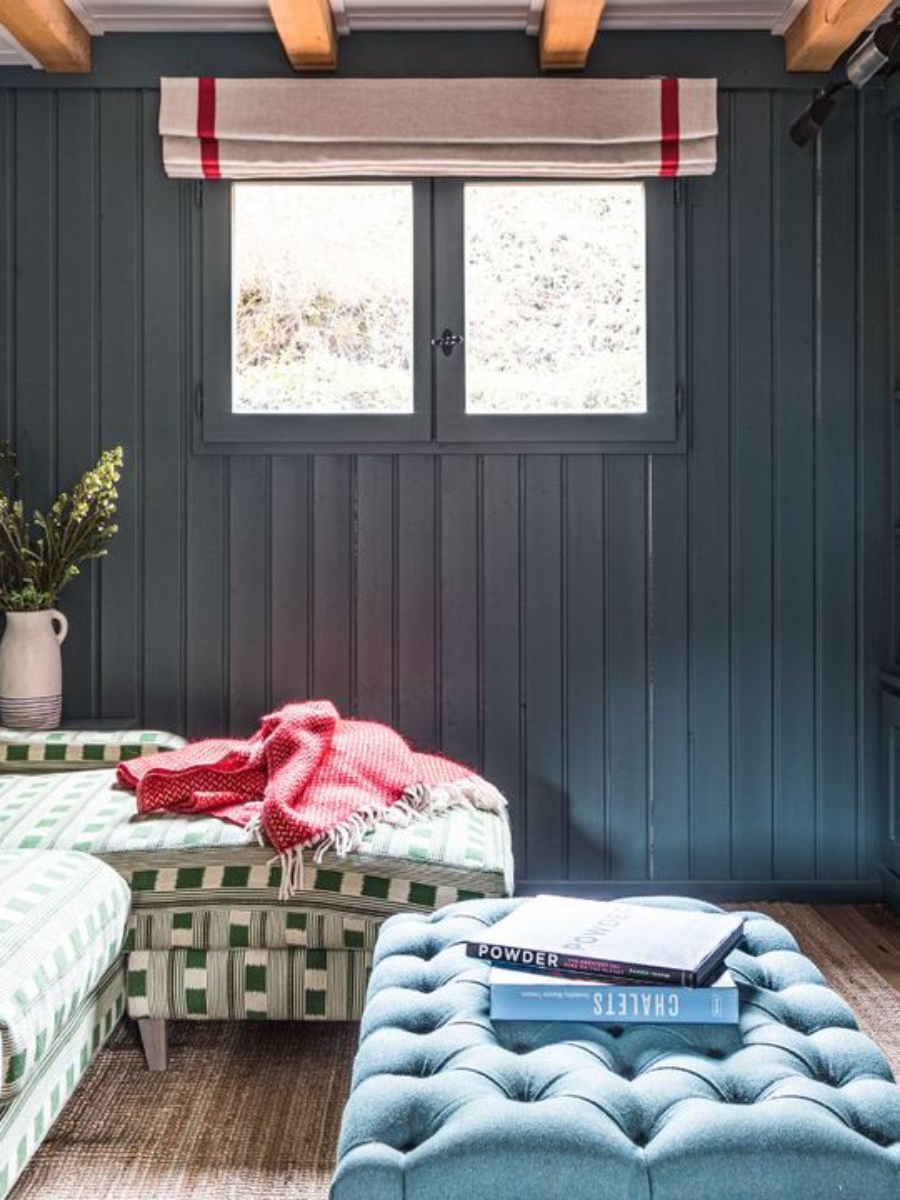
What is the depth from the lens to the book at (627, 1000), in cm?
166.7
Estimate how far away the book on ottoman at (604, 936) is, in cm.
175.7
